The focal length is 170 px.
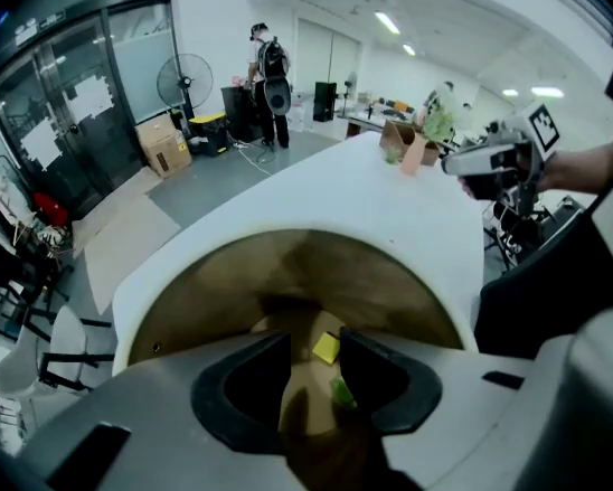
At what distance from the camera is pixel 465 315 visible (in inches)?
9.01

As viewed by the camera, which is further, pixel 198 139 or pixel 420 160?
pixel 198 139

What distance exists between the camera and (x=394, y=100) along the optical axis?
4.579 meters

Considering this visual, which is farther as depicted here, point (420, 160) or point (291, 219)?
point (420, 160)

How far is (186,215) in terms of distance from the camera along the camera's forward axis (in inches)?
54.42

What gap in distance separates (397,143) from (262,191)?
1.668 feet

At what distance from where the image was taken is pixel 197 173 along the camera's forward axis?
5.878 ft

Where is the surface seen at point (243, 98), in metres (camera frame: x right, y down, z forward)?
(-0.908, -2.067, 1.875)

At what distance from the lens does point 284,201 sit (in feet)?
1.240

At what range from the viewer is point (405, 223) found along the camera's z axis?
0.358 metres

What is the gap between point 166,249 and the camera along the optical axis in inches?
11.43

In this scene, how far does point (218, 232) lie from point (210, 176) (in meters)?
1.889

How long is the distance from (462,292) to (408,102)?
7.528 metres

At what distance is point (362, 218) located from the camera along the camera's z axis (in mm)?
357

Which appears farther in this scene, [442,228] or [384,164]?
[384,164]

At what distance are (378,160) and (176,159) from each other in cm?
238.8

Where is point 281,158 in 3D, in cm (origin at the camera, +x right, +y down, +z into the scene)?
(-33.3, -113.9, 205.6)
